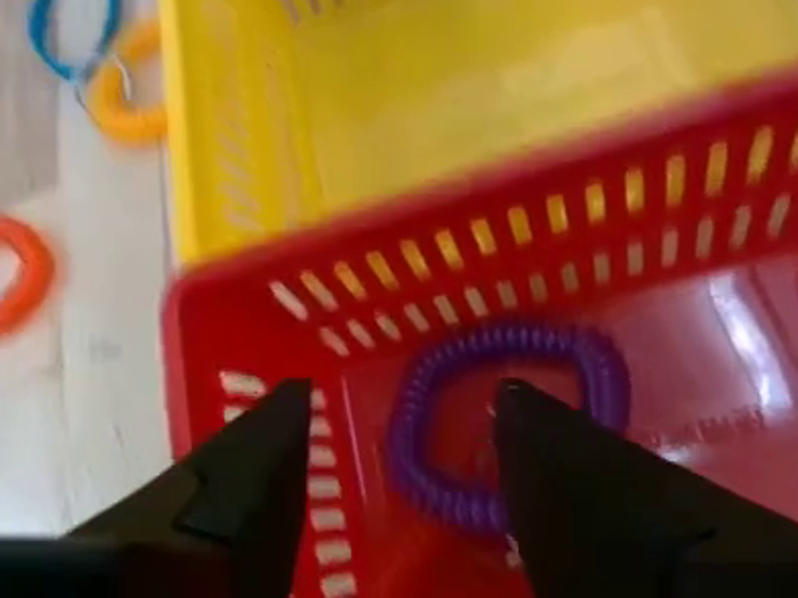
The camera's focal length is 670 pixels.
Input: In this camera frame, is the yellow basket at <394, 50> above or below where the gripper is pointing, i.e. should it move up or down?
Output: Up
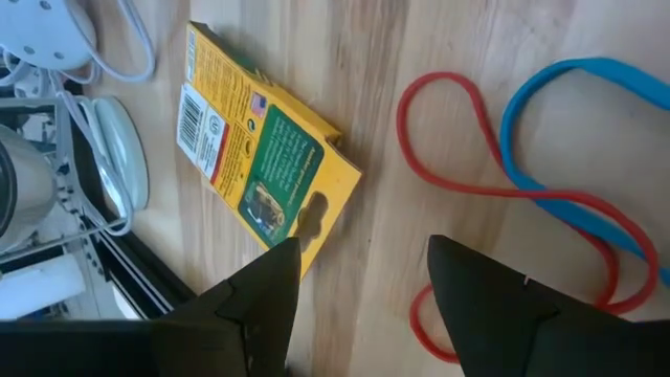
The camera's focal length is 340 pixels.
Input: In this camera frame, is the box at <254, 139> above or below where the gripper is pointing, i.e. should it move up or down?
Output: Up
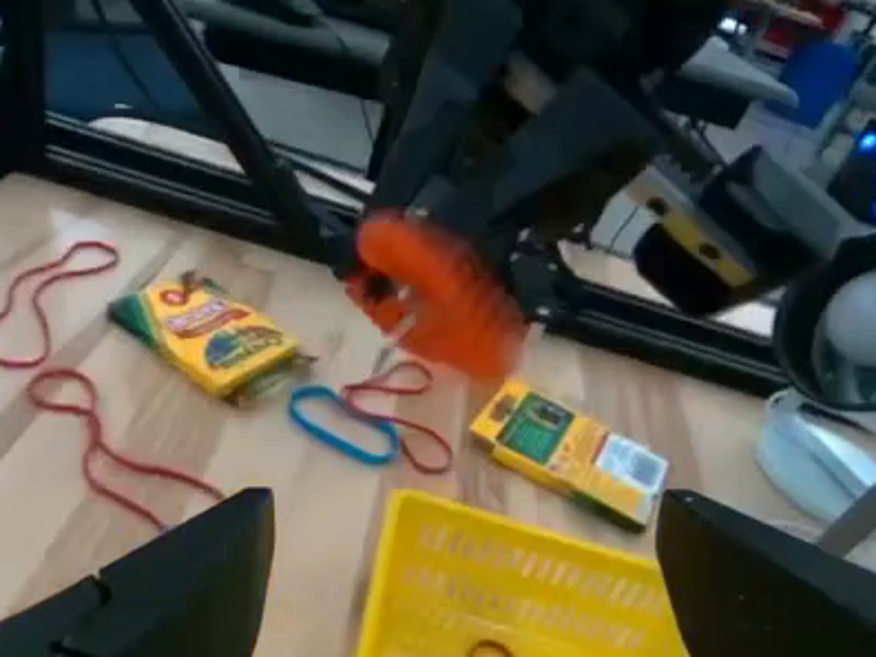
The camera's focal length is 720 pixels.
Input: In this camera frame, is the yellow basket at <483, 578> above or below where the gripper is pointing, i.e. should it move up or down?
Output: Down
